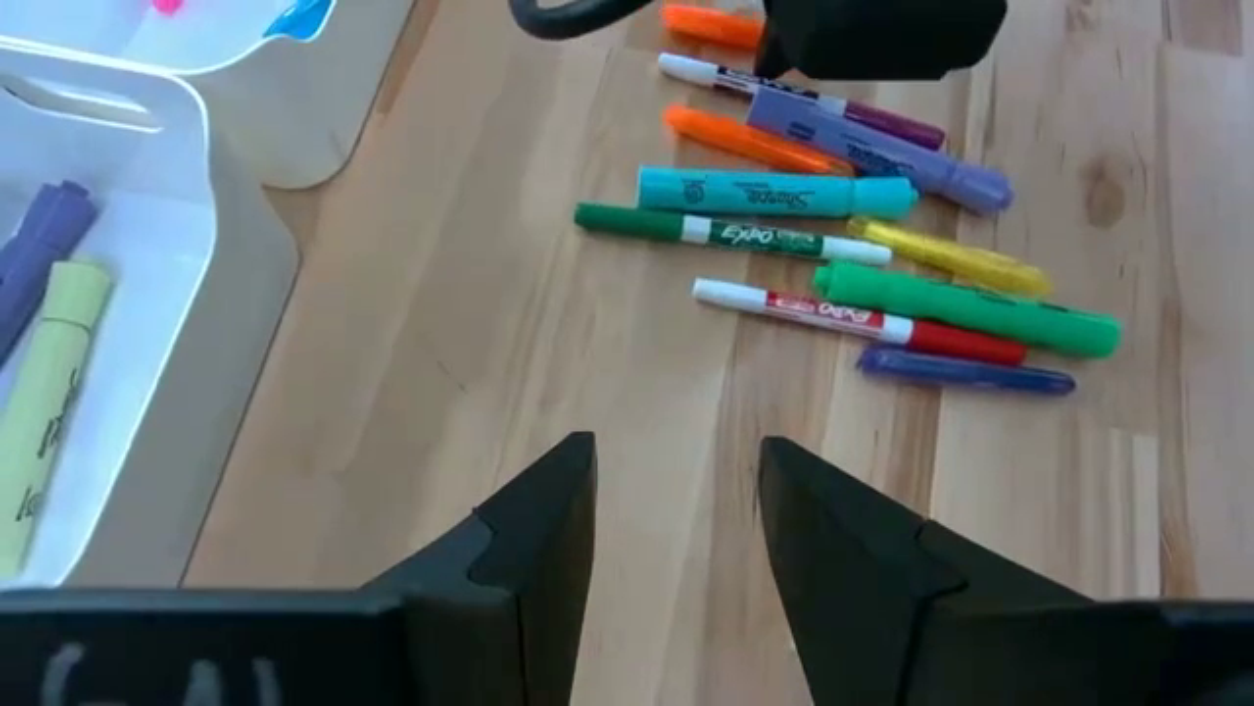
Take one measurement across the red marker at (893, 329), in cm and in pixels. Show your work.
Physical size ≈ 13.8 cm
Opposite edges: (692, 290), (1024, 356)
Size in the image = sqrt((1024 - 692)^2 + (356 - 290)^2) = 338 px
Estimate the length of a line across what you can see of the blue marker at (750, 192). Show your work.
Physical size ≈ 12.0 cm
Opposite edges: (640, 188), (916, 200)
Size in the image = sqrt((916 - 640)^2 + (200 - 188)^2) = 276 px
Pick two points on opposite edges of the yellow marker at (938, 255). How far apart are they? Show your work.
Physical size ≈ 8.8 cm
Opposite edges: (849, 231), (1051, 286)
Size in the image = sqrt((1051 - 849)^2 + (286 - 231)^2) = 209 px
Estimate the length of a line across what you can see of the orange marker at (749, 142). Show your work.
Physical size ≈ 8.8 cm
Opposite edges: (664, 112), (845, 176)
Size in the image = sqrt((845 - 664)^2 + (176 - 112)^2) = 192 px
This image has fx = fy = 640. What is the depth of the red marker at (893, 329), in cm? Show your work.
Depth = focal length * physical size / size in the image = 640 * 13.8 / 338 = 26.1 cm
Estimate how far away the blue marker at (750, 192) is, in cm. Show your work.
Depth = focal length * physical size / size in the image = 640 * 12.0 / 276 = 27.8 cm
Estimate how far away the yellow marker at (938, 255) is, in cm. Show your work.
Depth = focal length * physical size / size in the image = 640 * 8.8 / 209 = 26.9 cm
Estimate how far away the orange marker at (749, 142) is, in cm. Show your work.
Depth = focal length * physical size / size in the image = 640 * 8.8 / 192 = 29.3 cm
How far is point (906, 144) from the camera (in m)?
0.283
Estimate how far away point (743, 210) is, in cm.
27.6
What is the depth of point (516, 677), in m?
0.056
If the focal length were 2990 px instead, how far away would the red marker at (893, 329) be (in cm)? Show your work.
Depth = focal length * physical size / size in the image = 2990 * 13.8 / 338 = 122.1 cm
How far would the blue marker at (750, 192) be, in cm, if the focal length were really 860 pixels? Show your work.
Depth = focal length * physical size / size in the image = 860 * 12.0 / 276 = 37.4 cm
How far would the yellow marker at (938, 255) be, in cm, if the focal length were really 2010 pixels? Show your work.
Depth = focal length * physical size / size in the image = 2010 * 8.8 / 209 = 84.6 cm
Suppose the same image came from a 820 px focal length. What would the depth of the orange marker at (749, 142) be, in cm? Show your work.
Depth = focal length * physical size / size in the image = 820 * 8.8 / 192 = 37.6 cm
